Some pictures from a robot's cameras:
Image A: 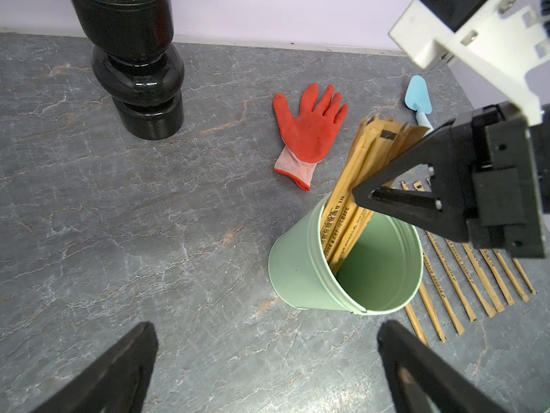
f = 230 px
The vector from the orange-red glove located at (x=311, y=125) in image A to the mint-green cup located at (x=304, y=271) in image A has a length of 29 cm.
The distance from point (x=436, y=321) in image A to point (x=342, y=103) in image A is 40 cm.
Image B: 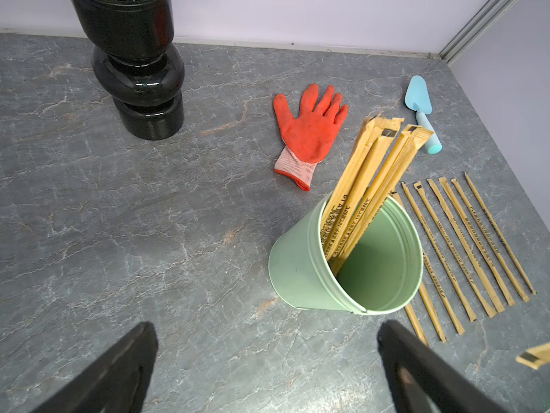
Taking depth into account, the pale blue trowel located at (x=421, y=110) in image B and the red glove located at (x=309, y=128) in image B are 30 cm apart.
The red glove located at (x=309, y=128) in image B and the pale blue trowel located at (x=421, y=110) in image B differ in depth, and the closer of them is the red glove.
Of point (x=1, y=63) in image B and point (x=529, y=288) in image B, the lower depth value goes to point (x=1, y=63) in image B.
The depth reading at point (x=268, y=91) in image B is 44 cm.
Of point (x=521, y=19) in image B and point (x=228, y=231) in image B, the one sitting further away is point (x=521, y=19) in image B.
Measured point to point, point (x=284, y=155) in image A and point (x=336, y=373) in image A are 30 cm apart.
